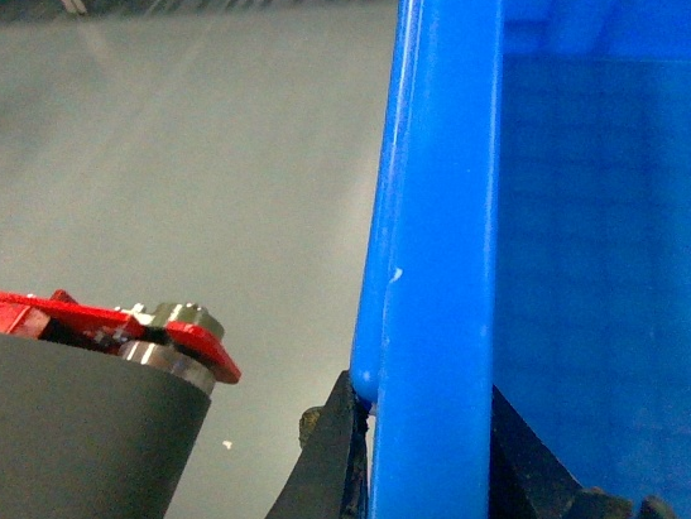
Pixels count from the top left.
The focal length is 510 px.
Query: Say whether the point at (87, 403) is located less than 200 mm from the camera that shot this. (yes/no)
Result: no
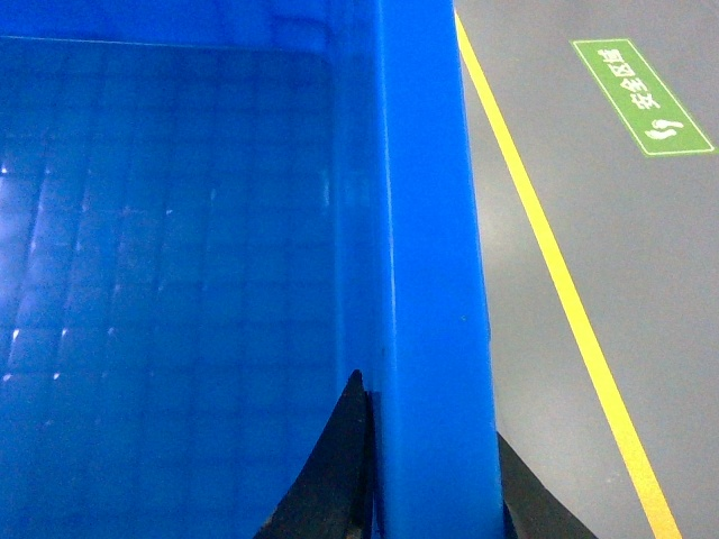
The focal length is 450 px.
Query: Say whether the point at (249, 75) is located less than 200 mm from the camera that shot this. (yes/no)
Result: no
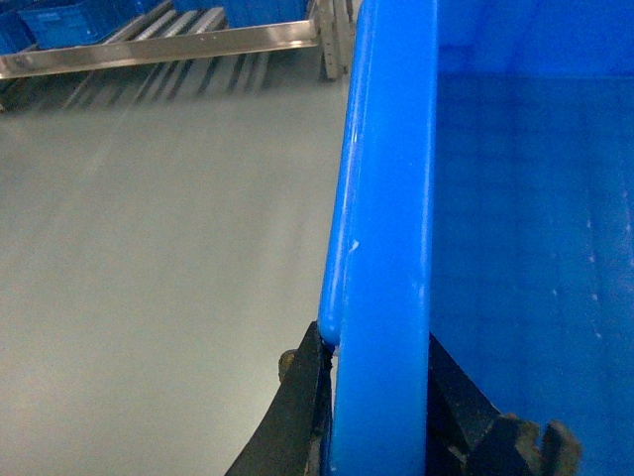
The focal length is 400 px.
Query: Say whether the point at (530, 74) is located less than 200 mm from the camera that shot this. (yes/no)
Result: no
